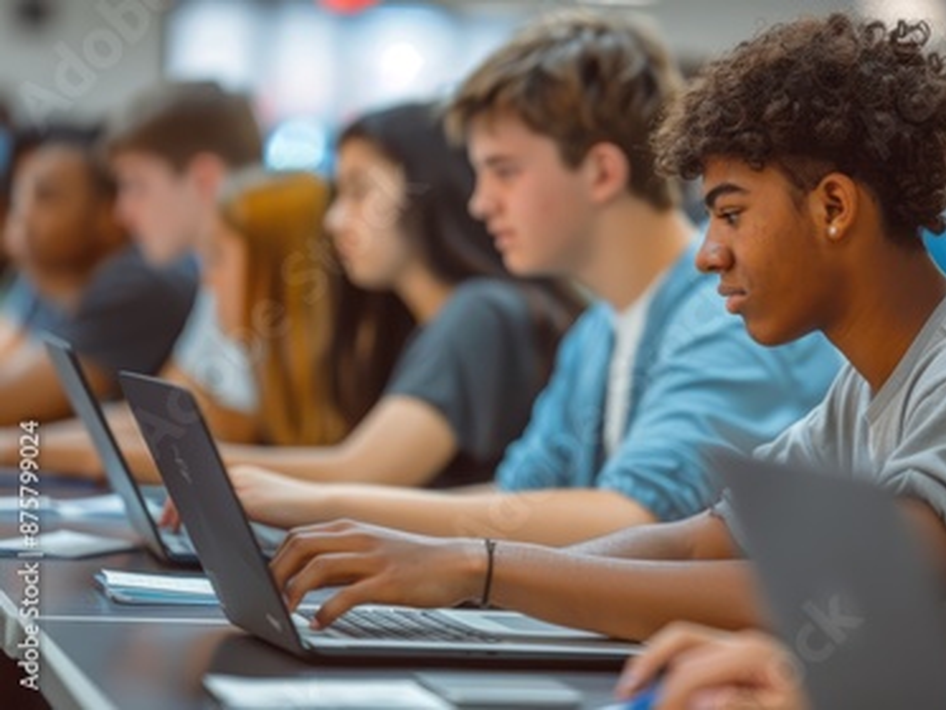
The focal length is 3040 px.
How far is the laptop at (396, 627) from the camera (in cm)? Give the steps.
Edges: (121, 376), (622, 660)
Real size ~ 37.9 cm
Apparent size = sqrt((622 - 121)**2 + (660 - 376)**2) = 576 px
Distance from the camera = focal length * real size / apparent size = 3040 * 37.9 / 576 = 200.0 cm
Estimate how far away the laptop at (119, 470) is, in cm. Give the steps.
Edges: (41, 339), (275, 548)
Real size ~ 26.6 cm
Apparent size = sqrt((275 - 41)**2 + (548 - 339)**2) = 314 px
Distance from the camera = focal length * real size / apparent size = 3040 * 26.6 / 314 = 257.5 cm
